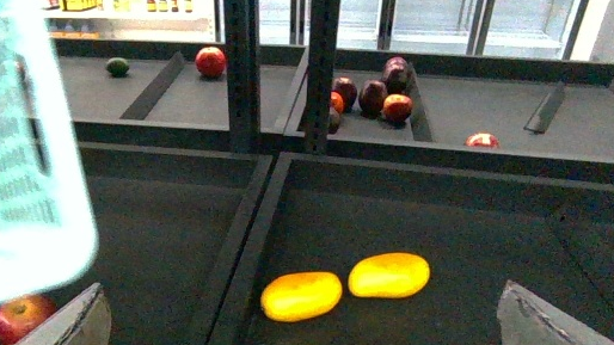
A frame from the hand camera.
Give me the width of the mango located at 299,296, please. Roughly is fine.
7 cm.

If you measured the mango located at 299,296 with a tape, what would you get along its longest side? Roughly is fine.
12 cm.

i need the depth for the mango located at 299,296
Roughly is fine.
64 cm.

